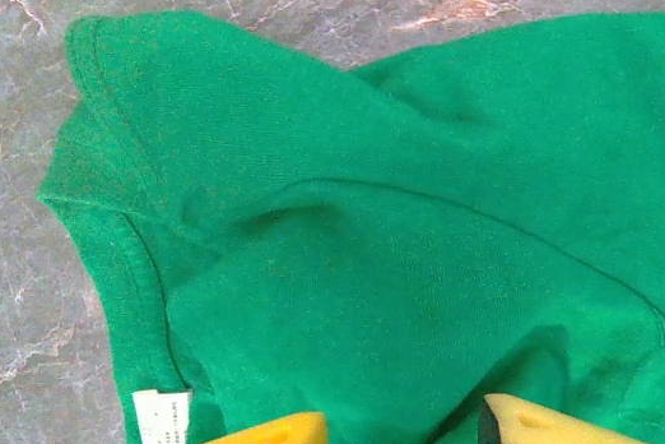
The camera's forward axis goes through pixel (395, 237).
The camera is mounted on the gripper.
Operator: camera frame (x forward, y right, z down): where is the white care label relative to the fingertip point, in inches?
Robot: (3.5, -3.4, 1.2)
